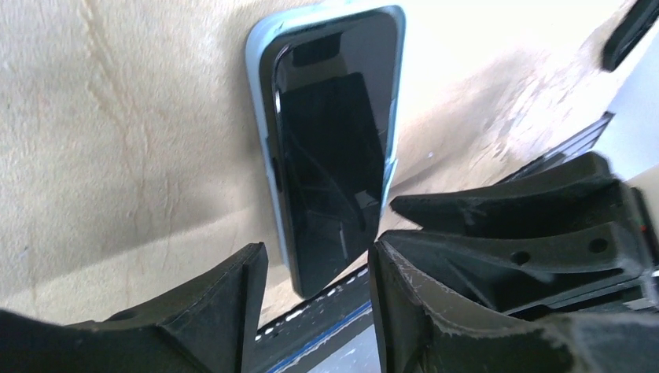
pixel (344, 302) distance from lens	30 centimetres.
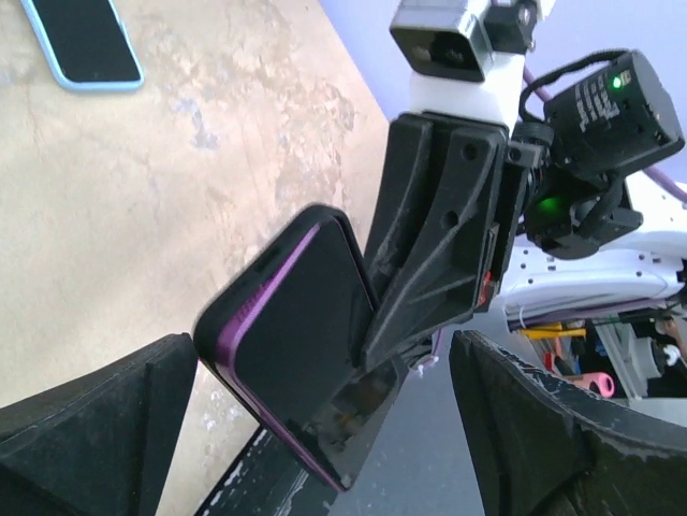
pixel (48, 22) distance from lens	38 centimetres.
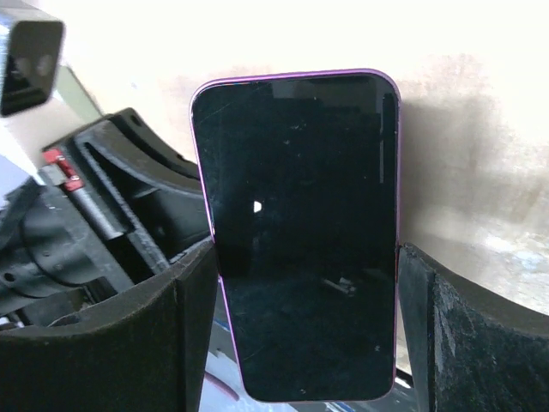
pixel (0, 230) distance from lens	21 centimetres.
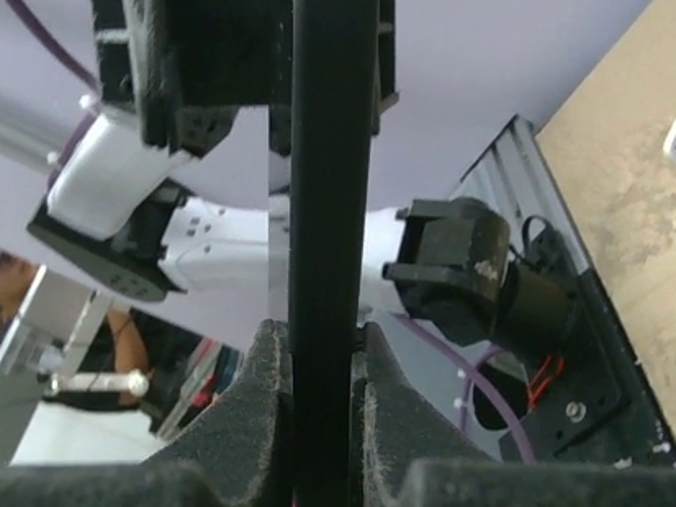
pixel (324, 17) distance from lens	10 centimetres.
